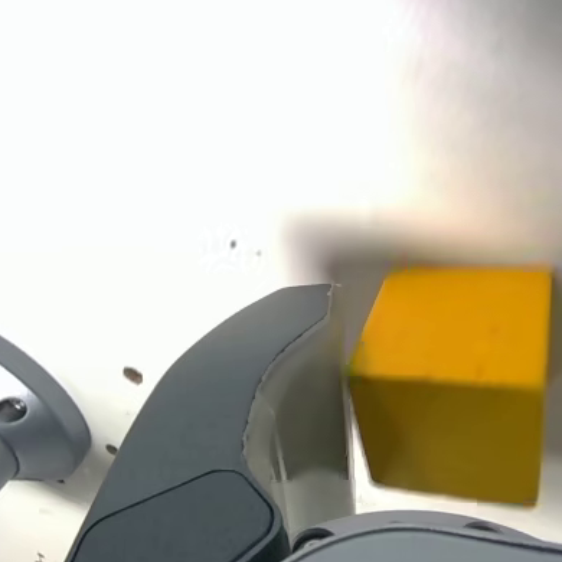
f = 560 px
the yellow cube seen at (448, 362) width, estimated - 0.038 m
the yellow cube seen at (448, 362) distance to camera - 0.113 m
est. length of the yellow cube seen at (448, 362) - 0.053 m
